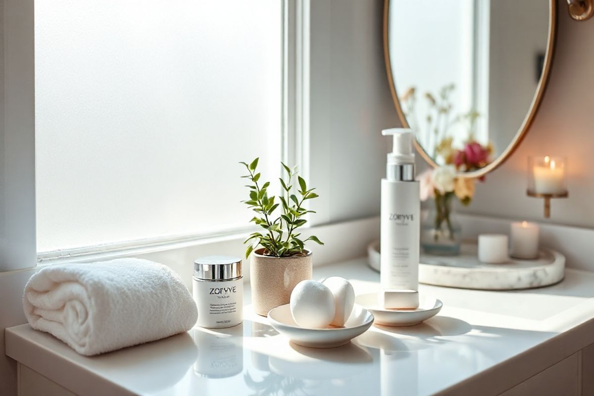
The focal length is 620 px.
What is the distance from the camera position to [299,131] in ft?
4.19

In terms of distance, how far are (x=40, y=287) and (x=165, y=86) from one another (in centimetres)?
43

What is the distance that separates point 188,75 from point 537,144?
0.74 meters

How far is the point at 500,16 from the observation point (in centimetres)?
129

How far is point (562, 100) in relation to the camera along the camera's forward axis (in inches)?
49.4

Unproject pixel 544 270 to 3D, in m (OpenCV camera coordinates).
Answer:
(0.45, 0.13, 1.11)

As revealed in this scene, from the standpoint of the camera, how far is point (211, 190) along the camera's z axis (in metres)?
1.16

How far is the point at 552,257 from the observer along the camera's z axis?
48.3 inches

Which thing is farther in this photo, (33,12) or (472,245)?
(472,245)

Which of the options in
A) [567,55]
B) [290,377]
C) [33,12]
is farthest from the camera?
[567,55]

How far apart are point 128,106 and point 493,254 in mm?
738

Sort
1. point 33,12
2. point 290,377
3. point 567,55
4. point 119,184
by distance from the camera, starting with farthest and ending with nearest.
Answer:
1. point 567,55
2. point 119,184
3. point 33,12
4. point 290,377

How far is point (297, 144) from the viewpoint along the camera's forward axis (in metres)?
1.28

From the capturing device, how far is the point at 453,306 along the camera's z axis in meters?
1.00

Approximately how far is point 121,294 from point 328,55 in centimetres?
74

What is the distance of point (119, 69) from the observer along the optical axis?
1007 mm

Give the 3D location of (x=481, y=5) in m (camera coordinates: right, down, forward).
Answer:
(0.39, -0.41, 1.31)

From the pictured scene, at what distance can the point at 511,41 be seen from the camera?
4.16 ft

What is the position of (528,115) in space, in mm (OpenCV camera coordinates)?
(468, -168, 1246)

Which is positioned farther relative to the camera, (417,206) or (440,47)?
(440,47)

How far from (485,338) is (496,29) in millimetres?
724

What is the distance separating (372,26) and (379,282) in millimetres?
598
